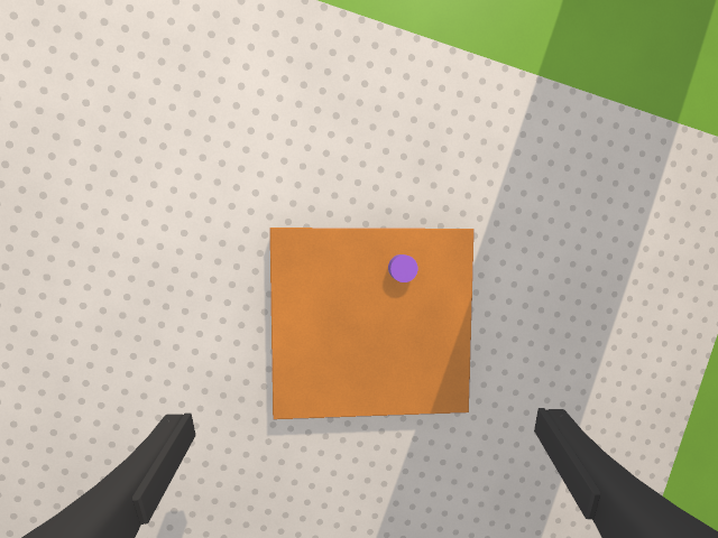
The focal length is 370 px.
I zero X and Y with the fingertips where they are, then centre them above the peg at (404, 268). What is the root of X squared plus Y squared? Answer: 5 centimeters
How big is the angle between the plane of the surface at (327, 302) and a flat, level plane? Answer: 0 degrees
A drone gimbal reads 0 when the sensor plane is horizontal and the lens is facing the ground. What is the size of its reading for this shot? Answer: 7 degrees
